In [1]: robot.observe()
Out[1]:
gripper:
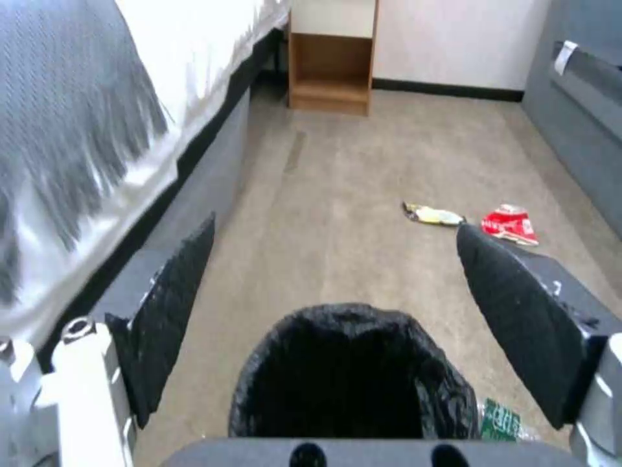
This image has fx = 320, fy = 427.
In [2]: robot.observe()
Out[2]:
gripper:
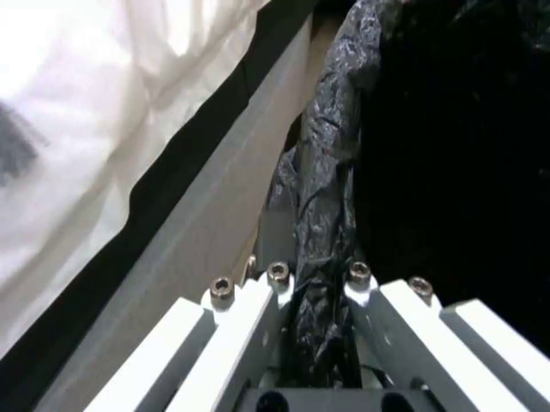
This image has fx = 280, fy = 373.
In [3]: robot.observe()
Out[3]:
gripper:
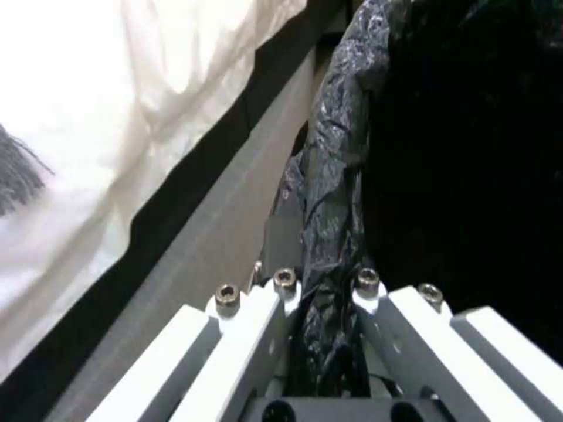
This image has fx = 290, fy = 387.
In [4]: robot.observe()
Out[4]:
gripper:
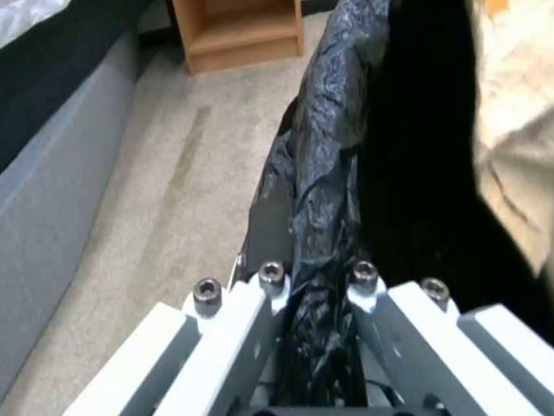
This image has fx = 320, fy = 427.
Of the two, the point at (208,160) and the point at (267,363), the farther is the point at (208,160).
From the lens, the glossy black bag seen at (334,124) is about 11.5 cm away.
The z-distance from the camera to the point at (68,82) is 65.7 cm.
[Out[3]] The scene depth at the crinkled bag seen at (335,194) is 10.9 cm.
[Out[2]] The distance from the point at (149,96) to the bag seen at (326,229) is 24.9 cm.
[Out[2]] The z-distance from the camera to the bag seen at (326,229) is 10.2 cm.
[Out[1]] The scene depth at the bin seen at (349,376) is 45.9 cm.
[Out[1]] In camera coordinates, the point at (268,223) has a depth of 100.7 cm.
